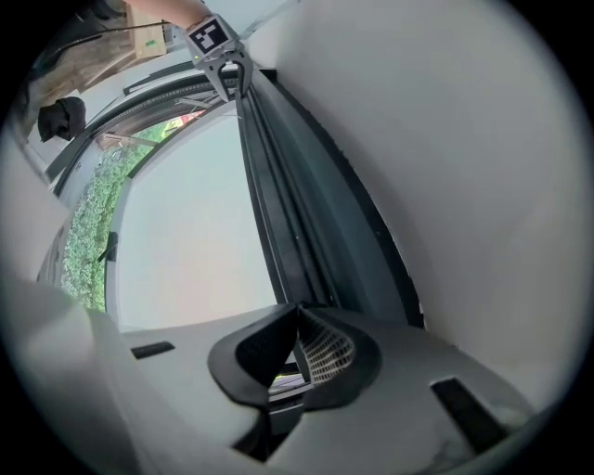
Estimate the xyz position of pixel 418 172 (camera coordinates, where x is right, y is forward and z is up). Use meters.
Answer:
(0.134, 0.119, 0.069)

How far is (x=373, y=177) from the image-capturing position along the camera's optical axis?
0.179 m

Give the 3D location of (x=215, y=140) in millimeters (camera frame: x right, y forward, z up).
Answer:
(-268, 370, 309)

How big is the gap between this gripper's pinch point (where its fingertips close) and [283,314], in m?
0.021

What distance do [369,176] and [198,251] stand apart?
1.161 feet

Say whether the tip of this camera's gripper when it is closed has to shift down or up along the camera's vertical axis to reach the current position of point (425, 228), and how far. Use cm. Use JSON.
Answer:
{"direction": "up", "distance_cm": 6.0}

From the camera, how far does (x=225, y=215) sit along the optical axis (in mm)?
281

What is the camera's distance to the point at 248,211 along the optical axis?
275mm

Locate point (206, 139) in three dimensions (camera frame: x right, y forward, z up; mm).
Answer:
(-318, 383, 333)

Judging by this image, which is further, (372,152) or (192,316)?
(192,316)

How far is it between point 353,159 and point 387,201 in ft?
0.300

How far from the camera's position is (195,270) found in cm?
25.5

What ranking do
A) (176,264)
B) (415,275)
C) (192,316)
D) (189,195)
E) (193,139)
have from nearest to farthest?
(415,275) → (192,316) → (176,264) → (189,195) → (193,139)

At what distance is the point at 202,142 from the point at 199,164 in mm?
121

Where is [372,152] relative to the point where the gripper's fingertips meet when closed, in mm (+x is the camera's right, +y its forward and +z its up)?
(114, 61, 169)

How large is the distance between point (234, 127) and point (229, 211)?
324 mm

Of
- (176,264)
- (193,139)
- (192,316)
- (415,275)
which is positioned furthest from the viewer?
(193,139)

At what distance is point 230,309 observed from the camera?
0.213 m

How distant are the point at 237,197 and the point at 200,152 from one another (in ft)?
0.886

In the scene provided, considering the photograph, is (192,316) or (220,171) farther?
(220,171)

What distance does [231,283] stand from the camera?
0.236 metres

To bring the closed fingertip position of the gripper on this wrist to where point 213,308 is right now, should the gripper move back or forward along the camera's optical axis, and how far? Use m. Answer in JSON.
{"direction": "forward", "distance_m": 0.111}

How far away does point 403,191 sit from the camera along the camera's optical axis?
14.4 centimetres

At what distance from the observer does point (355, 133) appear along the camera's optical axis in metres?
0.182

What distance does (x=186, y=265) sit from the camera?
261 mm

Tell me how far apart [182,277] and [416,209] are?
433 mm

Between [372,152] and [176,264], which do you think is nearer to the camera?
[372,152]
